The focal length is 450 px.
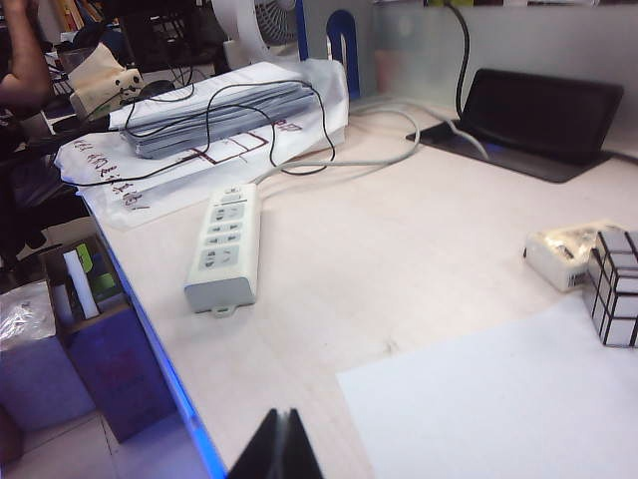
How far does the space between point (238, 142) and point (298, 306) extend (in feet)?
1.275

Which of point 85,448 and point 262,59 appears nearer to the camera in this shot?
point 262,59

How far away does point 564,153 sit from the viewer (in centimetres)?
58.9

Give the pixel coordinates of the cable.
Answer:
(339, 161)

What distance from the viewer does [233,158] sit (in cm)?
65.9

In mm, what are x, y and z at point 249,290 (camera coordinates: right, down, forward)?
(-64, 45, 388)

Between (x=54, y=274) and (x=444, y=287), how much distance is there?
121.1cm

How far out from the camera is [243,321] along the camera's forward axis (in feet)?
1.247

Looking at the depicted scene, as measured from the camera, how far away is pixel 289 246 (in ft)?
1.559

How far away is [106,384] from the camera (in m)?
1.158

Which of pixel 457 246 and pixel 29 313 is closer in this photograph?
pixel 457 246

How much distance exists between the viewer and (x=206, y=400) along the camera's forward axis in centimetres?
31.3

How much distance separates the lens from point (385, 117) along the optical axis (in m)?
0.821

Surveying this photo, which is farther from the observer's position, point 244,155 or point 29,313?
point 29,313

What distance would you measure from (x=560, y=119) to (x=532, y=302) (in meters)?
0.352

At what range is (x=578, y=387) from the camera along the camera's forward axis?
28.6 centimetres

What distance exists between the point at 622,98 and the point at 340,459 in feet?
1.847

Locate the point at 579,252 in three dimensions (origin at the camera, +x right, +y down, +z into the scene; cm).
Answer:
(19.9, 1.2, 35.6)
